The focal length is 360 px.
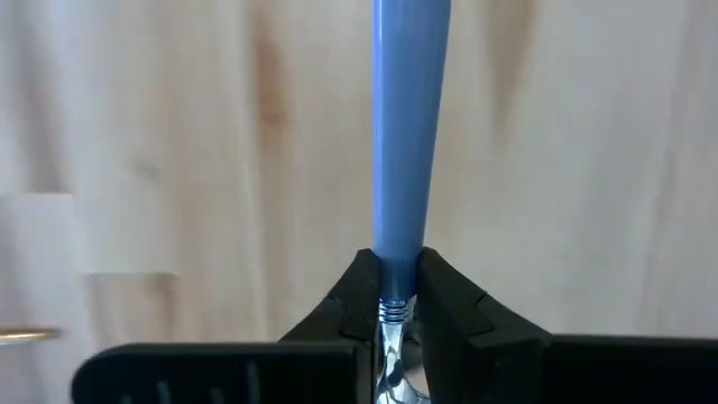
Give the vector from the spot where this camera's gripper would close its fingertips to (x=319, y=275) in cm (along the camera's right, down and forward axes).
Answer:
(-2.9, 1.3, 5.8)

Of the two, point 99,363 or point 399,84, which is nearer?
point 99,363

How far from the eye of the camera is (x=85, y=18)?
0.147m

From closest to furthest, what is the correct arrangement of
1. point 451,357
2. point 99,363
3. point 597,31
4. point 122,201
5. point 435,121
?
point 99,363 → point 451,357 → point 435,121 → point 597,31 → point 122,201

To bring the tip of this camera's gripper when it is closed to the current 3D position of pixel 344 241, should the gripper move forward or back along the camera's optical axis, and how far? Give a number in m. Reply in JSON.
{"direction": "forward", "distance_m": 0.053}

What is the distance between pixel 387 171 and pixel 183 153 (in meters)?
0.109

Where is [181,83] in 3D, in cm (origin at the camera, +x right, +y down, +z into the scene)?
(-7.5, -5.1, 15.1)

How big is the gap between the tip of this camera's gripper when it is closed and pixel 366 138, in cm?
6.4

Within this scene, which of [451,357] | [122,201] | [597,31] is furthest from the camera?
[122,201]

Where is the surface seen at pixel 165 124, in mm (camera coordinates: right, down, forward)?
(-84, -35, 155)

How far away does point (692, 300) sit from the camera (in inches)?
6.39

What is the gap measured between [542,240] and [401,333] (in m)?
0.096

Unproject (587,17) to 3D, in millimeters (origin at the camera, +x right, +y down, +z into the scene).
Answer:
(88, -73, 139)

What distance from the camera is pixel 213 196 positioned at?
16.1 cm

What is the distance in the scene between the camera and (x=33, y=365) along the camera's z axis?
0.604ft

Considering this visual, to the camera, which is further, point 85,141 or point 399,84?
point 85,141

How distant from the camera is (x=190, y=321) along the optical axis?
175 mm

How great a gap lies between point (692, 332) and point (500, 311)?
16.4cm

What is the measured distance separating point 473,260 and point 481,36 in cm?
9.4

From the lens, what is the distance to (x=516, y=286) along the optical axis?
16.4cm

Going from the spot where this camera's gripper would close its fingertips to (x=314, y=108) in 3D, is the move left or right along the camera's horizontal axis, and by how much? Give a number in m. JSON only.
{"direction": "left", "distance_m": 0.029}

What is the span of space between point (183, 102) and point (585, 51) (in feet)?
0.540

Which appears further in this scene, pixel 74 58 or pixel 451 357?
pixel 74 58

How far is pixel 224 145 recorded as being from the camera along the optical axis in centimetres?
15.6

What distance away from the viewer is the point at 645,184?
0.152m

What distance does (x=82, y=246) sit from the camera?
16.9 cm
